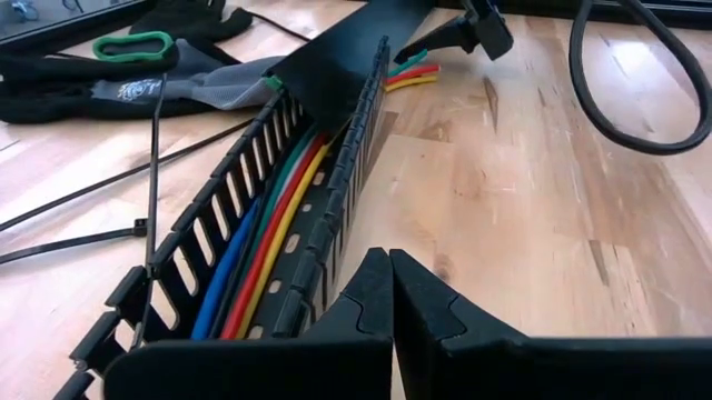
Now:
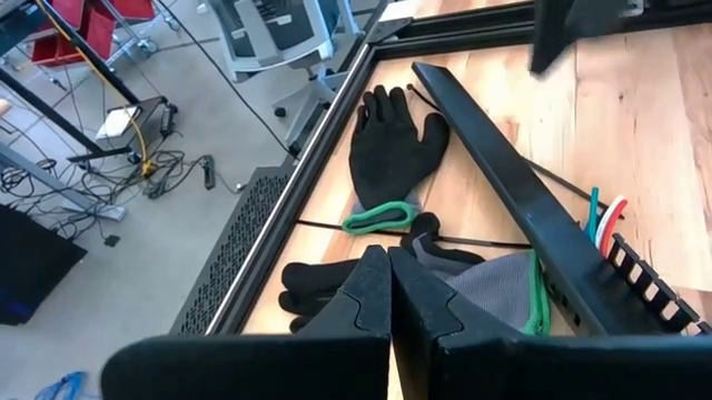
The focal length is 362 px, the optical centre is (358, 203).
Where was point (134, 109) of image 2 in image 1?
out of view
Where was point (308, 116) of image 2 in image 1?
hidden
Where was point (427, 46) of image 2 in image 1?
out of view
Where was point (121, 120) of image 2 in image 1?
out of view
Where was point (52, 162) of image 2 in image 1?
out of view
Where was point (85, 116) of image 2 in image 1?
out of view
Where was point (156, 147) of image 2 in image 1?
out of view
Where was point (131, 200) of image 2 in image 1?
out of view
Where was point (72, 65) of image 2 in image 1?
out of view
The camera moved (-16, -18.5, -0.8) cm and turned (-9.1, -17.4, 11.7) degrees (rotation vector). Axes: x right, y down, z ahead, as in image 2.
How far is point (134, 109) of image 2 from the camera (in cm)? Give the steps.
In image 1: out of view, so can't triangulate
Depth ≈ 261.9 cm
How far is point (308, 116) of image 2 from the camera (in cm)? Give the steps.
In image 1: hidden, so can't triangulate
Depth ≈ 197.9 cm
